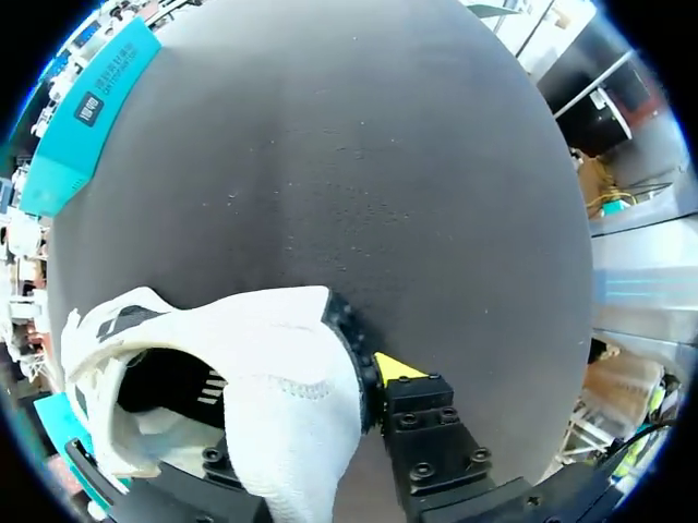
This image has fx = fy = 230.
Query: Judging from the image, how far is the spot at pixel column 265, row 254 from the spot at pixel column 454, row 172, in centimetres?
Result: approximately 14.7 centimetres
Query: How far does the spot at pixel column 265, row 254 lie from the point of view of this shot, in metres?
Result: approximately 0.146 metres
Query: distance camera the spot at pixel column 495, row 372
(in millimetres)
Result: approximately 139 millimetres
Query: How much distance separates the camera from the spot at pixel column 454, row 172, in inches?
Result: approximately 5.8 inches
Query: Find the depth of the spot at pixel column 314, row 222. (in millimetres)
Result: approximately 147 millimetres
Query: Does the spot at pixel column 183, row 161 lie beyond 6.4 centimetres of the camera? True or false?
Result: true
